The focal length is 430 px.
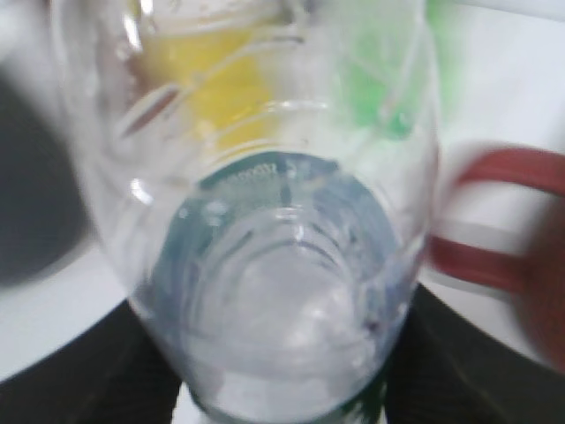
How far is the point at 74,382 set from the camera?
0.06 metres

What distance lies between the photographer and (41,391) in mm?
62

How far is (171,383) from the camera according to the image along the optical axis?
9.8cm

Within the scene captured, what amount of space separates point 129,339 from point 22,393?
0.02m

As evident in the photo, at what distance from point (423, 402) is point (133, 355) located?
52mm

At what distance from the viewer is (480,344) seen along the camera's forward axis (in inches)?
3.03

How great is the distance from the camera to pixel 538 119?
25.2cm

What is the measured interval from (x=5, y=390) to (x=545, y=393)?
76 millimetres

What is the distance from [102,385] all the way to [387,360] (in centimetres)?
6.3

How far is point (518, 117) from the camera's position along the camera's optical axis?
0.25 meters

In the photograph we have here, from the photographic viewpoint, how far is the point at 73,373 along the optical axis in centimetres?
6.7

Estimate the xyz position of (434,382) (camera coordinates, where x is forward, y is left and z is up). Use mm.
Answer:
(73, -25, -31)

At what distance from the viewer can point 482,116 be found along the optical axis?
259 mm

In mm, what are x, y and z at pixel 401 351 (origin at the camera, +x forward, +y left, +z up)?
(91, -24, -32)

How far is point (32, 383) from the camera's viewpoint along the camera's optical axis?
0.06 metres

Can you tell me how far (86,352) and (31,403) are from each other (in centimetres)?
1.5

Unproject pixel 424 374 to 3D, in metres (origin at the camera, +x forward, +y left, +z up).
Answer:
(0.078, -0.025, -0.032)

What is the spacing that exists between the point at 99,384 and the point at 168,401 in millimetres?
37
